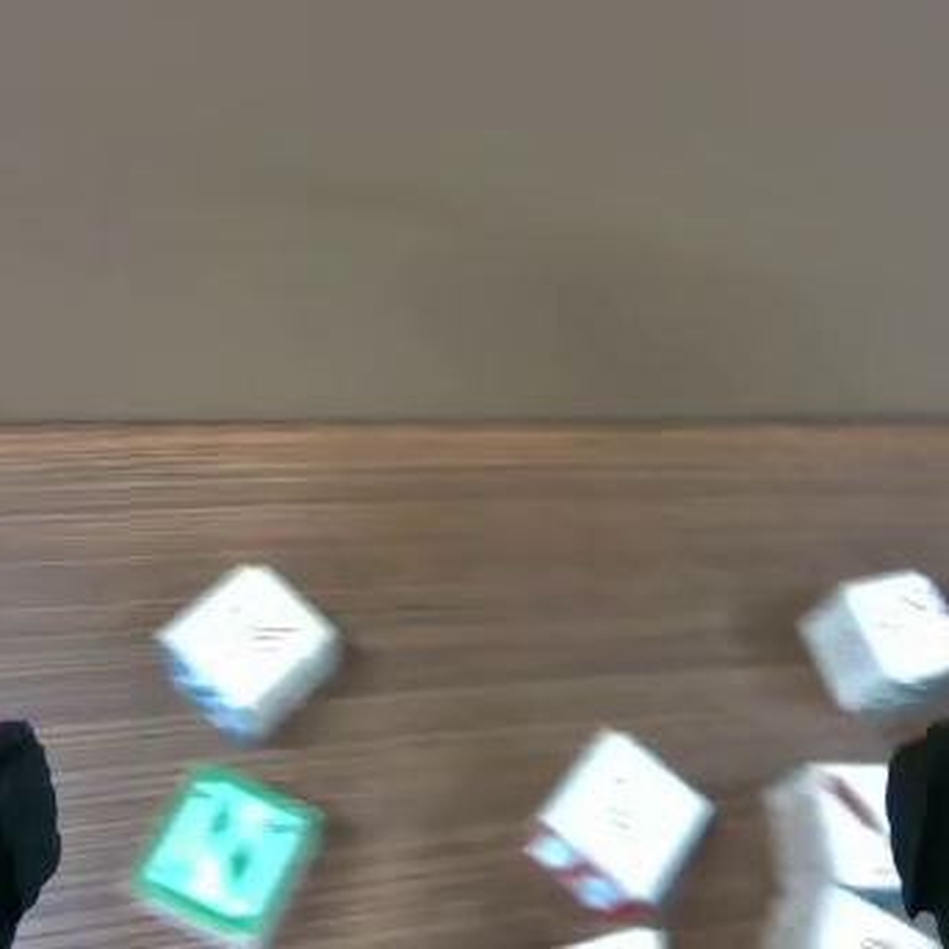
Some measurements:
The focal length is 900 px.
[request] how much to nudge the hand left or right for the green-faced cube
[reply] 5.5 centimeters left
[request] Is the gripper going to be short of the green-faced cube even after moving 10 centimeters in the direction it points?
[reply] no
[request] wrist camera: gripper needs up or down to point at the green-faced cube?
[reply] down
